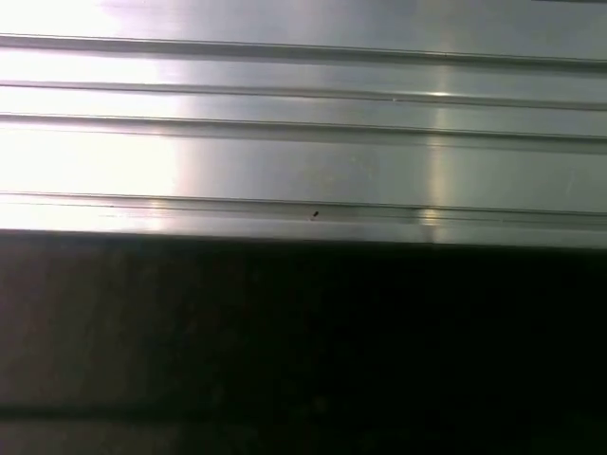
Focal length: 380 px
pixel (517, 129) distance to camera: 7.7 inches.
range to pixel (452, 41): 7.7 inches.
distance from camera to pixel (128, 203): 7.6 inches.
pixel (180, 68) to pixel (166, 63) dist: 0.3 inches.
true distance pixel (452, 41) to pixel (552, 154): 3.2 inches.
